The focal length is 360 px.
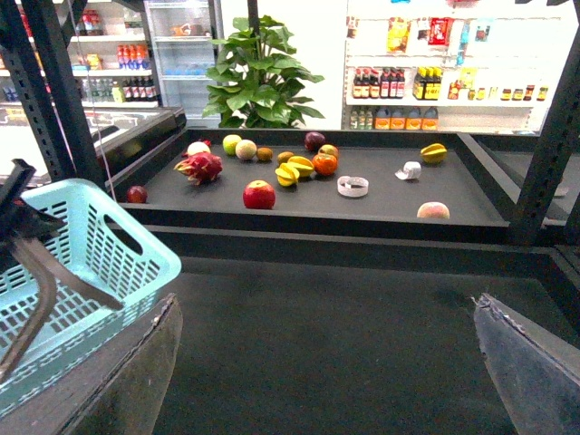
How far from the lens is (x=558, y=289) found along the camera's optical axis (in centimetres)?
70.7

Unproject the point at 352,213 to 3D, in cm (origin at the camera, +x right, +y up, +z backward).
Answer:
(18.0, 2.5, -106.1)

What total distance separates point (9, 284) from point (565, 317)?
0.99 m

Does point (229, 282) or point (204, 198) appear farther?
point (204, 198)

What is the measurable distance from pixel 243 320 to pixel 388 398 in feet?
0.96

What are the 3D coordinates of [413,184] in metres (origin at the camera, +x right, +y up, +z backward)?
(0.413, 0.126, -1.210)

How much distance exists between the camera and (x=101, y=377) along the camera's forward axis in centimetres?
6.8

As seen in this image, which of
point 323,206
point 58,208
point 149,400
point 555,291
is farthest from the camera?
point 323,206

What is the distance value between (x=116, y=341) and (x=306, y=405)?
1.769 feet

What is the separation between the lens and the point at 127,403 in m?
0.07

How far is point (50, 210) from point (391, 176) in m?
1.02

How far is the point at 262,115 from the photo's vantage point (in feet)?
7.28

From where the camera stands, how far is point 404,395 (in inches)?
21.94

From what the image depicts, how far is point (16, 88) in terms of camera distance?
0.75 meters

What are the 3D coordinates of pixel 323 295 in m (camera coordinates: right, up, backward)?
(0.067, -0.153, -0.748)

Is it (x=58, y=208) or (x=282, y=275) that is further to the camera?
(x=282, y=275)

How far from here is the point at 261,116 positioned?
7.275ft

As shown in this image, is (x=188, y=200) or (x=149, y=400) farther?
(x=188, y=200)

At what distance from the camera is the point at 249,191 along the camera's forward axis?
3.404 feet

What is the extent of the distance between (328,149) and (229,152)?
409 mm

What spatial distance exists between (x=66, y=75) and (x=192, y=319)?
58.5 cm

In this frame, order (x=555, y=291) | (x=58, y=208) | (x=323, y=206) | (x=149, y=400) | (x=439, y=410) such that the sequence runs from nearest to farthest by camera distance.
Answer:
(x=149, y=400)
(x=439, y=410)
(x=58, y=208)
(x=555, y=291)
(x=323, y=206)

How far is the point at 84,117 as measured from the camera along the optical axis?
830 mm
